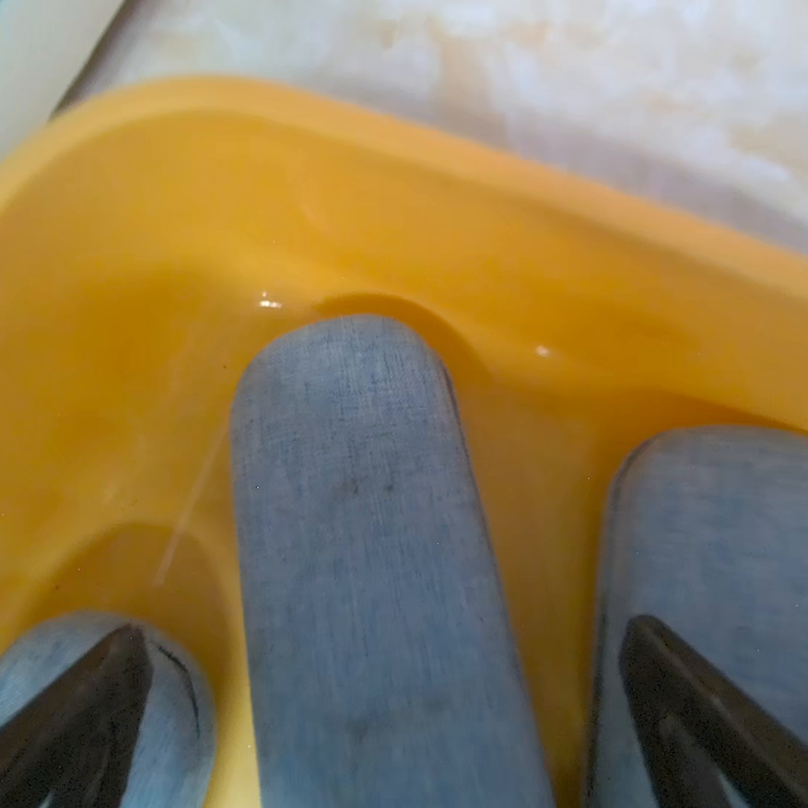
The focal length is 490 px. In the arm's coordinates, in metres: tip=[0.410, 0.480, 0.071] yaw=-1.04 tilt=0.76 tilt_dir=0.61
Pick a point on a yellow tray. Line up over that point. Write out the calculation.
Yellow tray: pixel (708, 316)
Where the gripper would land: (393, 654)
Gap right in the image: about 0.068 m
Gap up in the image: about 0.064 m
Image right, in the arm's axes = (cos(yaw), sin(yaw)) = (cos(-1.04), sin(-1.04)) = (0.506, -0.862)
Image up, in the arm's axes = (-sin(yaw), cos(yaw)) = (0.862, 0.506)
Move = gap right * image right + gap up * image up = 0.068 * (0.506, -0.862) + 0.064 * (0.862, 0.506) = (0.090, -0.026) m
New position = tip + move = (0.410, 0.480) + (0.090, -0.026) = (0.500, 0.454) m
Length of the move = sqrt(0.090^2 + (-0.026)^2) = 0.094 m
Lined up already (within 0.02 m)? 0.094 >= 0.02, so no
